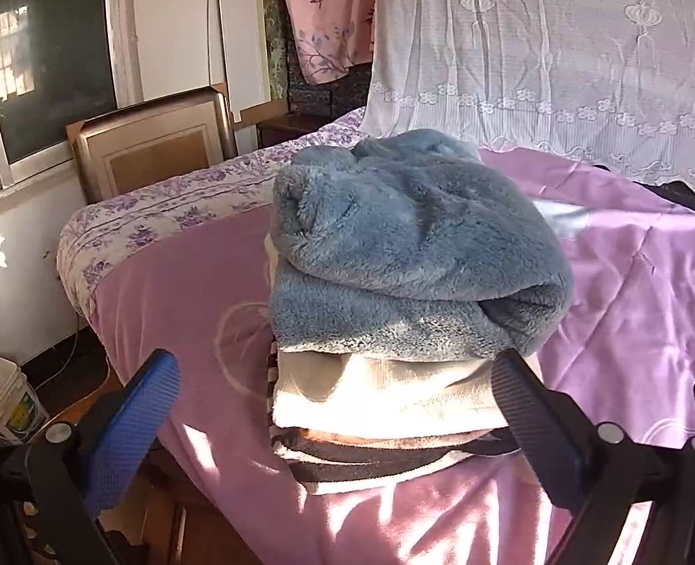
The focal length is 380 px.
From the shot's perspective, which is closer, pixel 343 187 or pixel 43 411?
pixel 343 187

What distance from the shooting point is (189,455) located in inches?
12.15

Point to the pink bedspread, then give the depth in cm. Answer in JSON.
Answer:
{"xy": [646, 299], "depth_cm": 41.2}

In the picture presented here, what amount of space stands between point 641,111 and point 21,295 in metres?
2.004

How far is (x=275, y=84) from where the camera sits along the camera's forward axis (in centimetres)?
149.2

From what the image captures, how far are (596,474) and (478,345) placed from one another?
5.67 inches

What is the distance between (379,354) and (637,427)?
296 mm

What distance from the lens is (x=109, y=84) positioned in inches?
42.03

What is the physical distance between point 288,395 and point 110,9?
4.883ft

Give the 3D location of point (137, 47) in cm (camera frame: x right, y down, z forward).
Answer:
(-75.7, -83.3, 102.2)

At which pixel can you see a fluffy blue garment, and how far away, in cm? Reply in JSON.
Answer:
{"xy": [412, 244], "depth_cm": 17.3}

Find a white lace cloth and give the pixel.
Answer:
[615, 27]

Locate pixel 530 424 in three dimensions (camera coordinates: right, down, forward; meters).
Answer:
(0.046, 0.037, 0.084)

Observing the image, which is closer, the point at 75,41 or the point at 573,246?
the point at 573,246

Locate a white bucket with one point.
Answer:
(2, 398)

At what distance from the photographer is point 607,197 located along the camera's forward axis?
0.646m

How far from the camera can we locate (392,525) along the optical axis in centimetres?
23.6

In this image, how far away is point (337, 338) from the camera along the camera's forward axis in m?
0.194

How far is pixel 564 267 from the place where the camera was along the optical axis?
0.598 ft

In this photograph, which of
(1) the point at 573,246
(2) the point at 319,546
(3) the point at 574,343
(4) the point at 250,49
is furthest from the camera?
(4) the point at 250,49

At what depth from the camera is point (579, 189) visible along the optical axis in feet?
2.228

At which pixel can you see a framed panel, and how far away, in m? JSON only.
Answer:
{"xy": [152, 145], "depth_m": 1.201}
